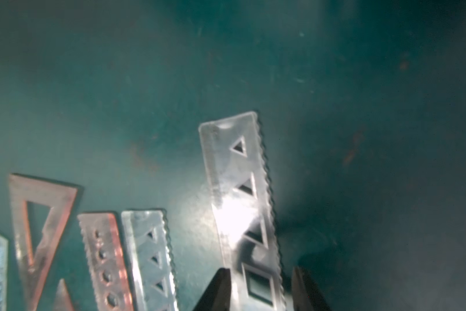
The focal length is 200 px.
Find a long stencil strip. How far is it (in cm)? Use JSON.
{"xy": [230, 138], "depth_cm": 10.0}
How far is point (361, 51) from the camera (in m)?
0.08
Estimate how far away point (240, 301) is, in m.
0.11
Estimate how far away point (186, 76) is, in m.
0.10
